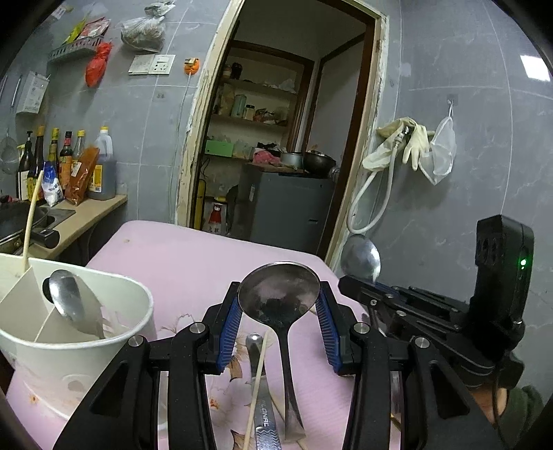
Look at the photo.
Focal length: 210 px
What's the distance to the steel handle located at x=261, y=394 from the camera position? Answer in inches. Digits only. 6.5
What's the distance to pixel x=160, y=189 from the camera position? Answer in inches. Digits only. 26.9
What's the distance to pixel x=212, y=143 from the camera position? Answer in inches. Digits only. 66.6
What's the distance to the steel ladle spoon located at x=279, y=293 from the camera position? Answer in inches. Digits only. 4.2
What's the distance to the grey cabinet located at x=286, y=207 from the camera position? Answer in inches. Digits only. 49.1
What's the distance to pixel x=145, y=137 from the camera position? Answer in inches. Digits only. 23.3
